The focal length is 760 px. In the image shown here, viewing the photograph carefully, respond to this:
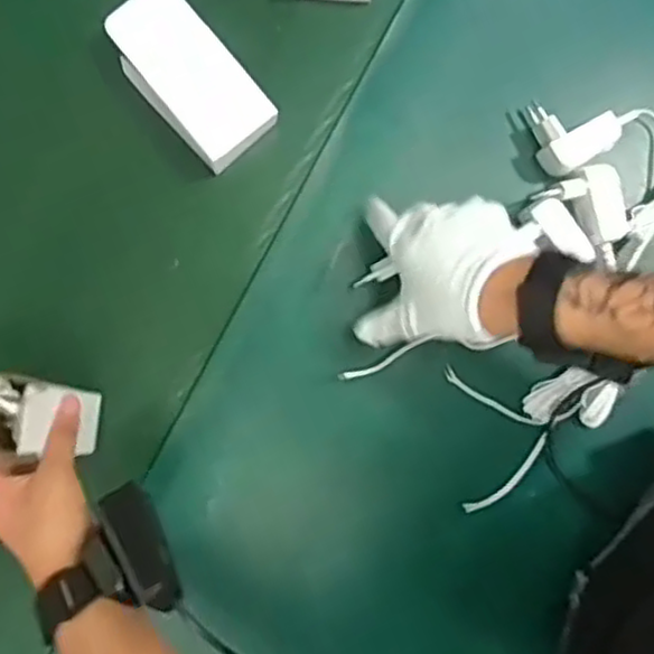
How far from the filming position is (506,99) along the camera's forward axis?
2.007 ft

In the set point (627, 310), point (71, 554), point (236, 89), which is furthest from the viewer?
point (236, 89)

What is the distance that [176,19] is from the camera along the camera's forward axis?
55.0 centimetres

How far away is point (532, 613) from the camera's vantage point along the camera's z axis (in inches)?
23.92

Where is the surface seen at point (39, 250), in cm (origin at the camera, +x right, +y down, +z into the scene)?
(-22.5, -6.1, 58.4)

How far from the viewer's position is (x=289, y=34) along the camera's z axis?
1.941ft

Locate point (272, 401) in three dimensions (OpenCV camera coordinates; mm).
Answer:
(-43, 53, 605)

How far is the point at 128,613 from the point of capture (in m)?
0.459

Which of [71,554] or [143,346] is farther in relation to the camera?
[143,346]

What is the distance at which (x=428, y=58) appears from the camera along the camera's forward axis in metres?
0.603

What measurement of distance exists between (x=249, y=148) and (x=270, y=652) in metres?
0.360

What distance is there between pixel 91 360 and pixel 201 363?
0.085 metres

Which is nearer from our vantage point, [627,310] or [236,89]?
[627,310]

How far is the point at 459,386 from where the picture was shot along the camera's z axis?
61.1 cm

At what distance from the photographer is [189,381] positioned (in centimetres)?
59.5

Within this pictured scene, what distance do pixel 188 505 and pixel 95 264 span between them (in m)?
0.192

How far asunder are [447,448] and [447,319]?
14.3 cm

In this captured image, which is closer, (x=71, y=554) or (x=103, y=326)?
(x=71, y=554)

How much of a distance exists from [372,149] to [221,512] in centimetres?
29.7

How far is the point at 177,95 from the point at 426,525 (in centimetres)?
37.3

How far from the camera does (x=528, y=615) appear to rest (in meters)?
0.607

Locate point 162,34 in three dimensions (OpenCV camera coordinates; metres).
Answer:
(-0.127, -0.226, 0.550)

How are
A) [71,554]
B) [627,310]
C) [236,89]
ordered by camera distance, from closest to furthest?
[627,310], [71,554], [236,89]
